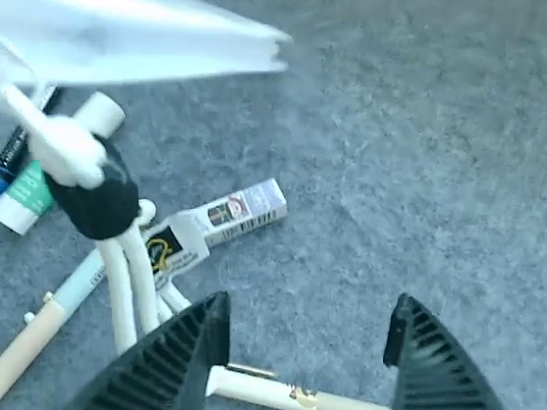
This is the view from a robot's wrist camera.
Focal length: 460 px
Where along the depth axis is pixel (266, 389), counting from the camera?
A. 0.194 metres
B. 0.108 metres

A

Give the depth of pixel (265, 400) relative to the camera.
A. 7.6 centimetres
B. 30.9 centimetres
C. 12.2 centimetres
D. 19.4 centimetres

D

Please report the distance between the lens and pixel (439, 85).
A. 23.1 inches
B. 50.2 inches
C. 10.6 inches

C

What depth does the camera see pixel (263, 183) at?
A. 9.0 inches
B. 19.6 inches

A

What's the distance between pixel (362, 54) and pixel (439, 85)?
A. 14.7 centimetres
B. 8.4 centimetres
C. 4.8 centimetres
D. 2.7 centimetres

C

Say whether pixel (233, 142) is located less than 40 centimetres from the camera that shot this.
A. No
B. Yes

B

